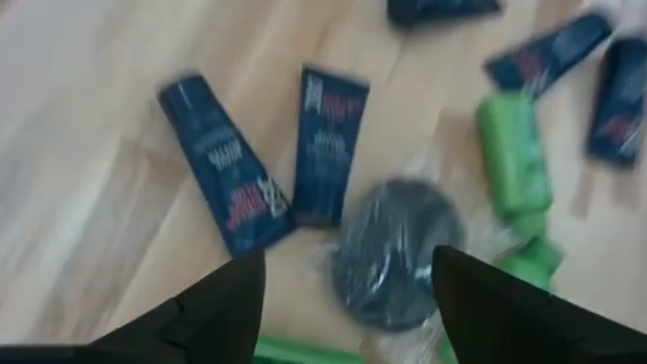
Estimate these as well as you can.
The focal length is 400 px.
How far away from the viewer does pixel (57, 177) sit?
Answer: Estimated at 8.0 inches.
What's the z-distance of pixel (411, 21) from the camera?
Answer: Depth: 10.6 inches.
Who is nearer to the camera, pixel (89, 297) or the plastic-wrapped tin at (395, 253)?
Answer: Pixel (89, 297), by the look of it.
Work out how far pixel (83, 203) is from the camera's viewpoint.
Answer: That's 8.0 inches.
